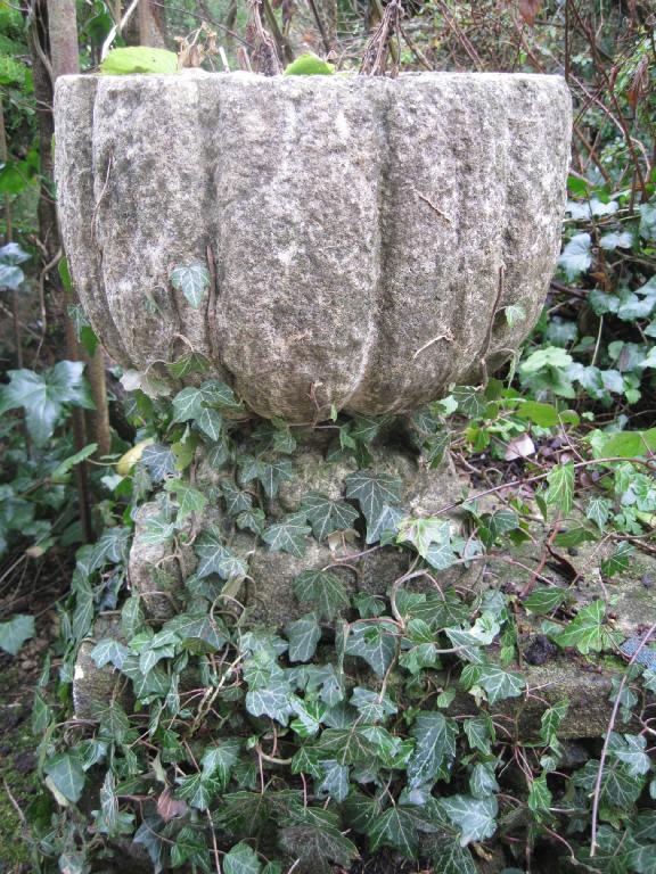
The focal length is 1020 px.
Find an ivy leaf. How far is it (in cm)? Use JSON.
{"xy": [318, 846], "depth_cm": 76.3}
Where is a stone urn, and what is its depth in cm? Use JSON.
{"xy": [310, 275], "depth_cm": 71.9}
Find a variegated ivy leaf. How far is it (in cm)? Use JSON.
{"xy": [432, 749], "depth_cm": 79.7}
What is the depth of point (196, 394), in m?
0.781
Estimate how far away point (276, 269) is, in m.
0.717
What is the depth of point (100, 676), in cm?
85.2
